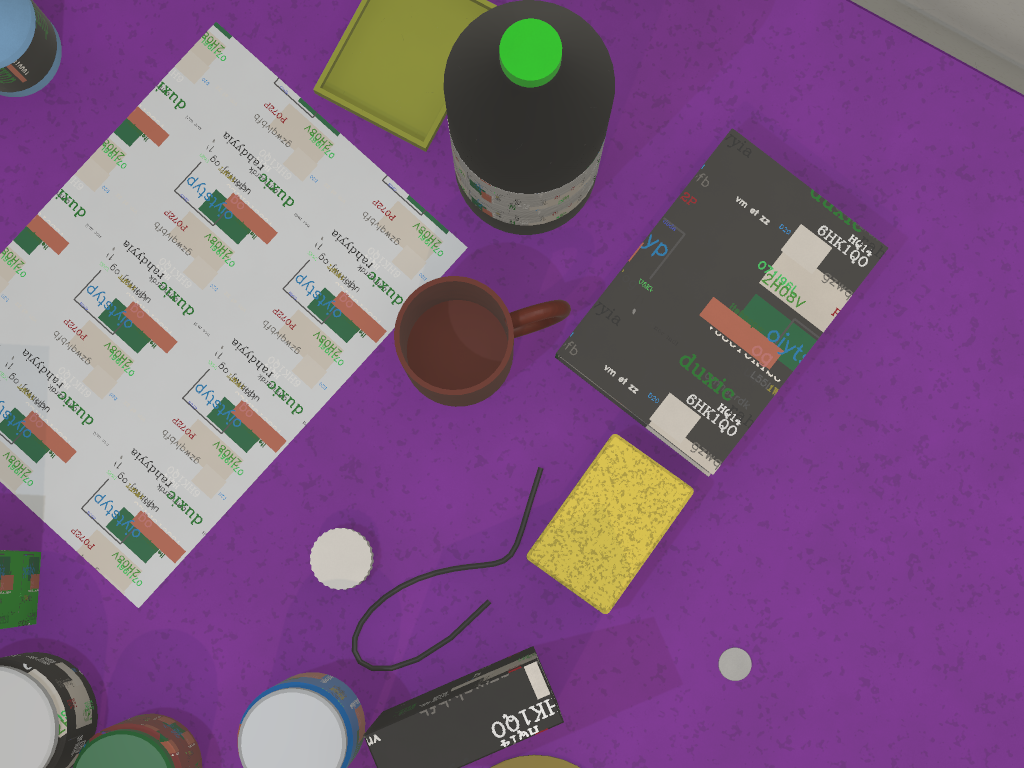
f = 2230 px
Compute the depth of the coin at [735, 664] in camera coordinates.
Estimated at 4.4 feet.
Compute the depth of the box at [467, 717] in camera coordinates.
Estimated at 3.8 feet.
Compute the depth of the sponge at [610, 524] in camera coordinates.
Estimated at 4.3 feet.
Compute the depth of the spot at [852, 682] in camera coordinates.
Estimated at 4.4 feet.
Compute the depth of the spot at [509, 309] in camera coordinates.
Estimated at 4.5 feet.
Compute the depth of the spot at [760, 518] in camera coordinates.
Estimated at 4.5 feet.
